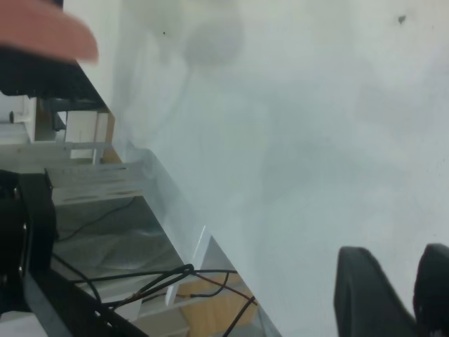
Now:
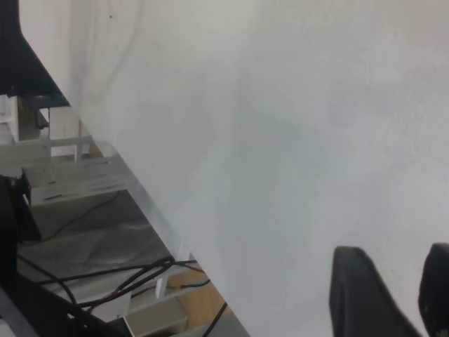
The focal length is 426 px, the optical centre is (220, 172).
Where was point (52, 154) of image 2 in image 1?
[72, 157]
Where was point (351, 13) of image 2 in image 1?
[414, 50]
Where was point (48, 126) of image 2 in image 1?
[64, 129]
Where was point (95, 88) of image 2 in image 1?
[139, 97]
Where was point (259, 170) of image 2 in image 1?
[308, 185]
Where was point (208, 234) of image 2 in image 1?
[249, 243]
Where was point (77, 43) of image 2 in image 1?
[125, 54]
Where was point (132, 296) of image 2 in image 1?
[143, 301]
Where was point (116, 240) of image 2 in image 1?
[130, 245]
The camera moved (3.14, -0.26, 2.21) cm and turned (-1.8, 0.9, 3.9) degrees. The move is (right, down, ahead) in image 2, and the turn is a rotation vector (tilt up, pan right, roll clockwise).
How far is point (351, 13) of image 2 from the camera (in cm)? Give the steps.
Match in image 1: (414, 50)
Lens distortion: small
With the camera's turn undone = (414, 50) rotated by (1.8, -0.9, -3.9) degrees = (399, 24)
Shift in x = 399 - 351 = 48 px
Pixels from centre = 399 - 220 = 179 px
Depth = (focal length * move right - pixels from centre * move ahead) / shift = (426 * 3.14 - 179 * 2.21) / 48 = (1337.64 - 395.59) / 48 = 942.05 / 48 = 19.6 cm
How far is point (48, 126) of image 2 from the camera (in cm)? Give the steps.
Match in image 1: (64, 129)
Lens distortion: small
With the camera's turn undone = (64, 129) rotated by (1.8, -0.9, -3.9) degrees = (53, 126)
Shift in x = 53 - 48 = 5 px, too small to triangulate
Estimated depth ≈ 355.9 cm
